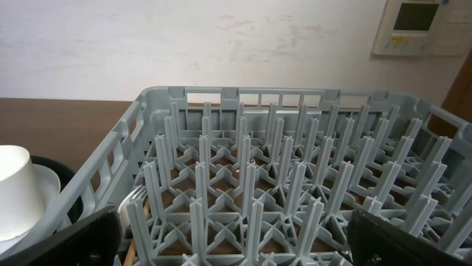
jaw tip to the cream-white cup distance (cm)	27.4
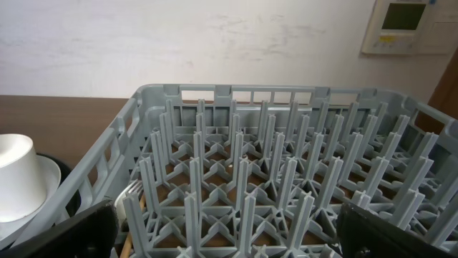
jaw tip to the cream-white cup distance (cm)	26.9
